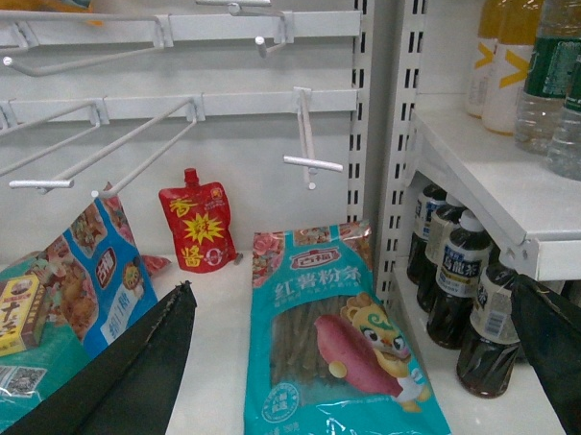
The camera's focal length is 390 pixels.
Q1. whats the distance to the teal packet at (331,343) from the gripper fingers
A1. 36.1 cm

